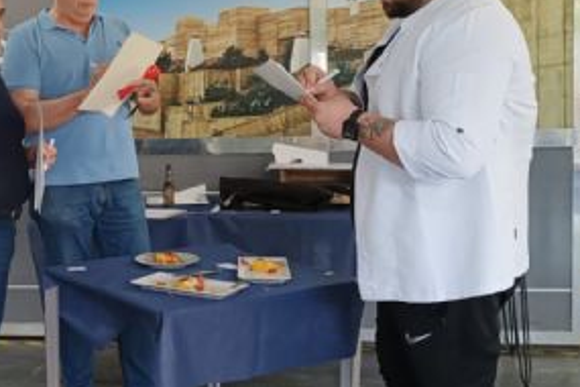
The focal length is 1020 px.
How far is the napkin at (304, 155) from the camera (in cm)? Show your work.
Opposite edges: (272, 155), (328, 156)
True span ≈ 30.1 cm
Span in the image = sqrt((328 - 272)^2 + (156 - 155)^2) = 56 px
Depth = focal length * true span / span in the image = 1020 * 30.1 / 56 = 548.2 cm
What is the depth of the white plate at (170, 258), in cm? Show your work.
Opposite edges: (134, 259), (199, 259)
True span ≈ 21.1 cm
Span in the image = 199 - 134 = 65 px
Depth = focal length * true span / span in the image = 1020 * 21.1 / 65 = 331.1 cm
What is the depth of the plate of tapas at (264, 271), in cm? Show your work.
Opposite edges: (236, 269), (291, 271)
True span ≈ 17.0 cm
Span in the image = sqrt((291 - 236)^2 + (271 - 269)^2) = 55 px
Depth = focal length * true span / span in the image = 1020 * 17.0 / 55 = 315.3 cm
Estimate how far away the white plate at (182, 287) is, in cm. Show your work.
Opposite edges: (134, 279), (240, 291)
True span ≈ 31.0 cm
Span in the image = sqrt((240 - 134)^2 + (291 - 279)^2) = 107 px
Depth = focal length * true span / span in the image = 1020 * 31.0 / 107 = 295.5 cm
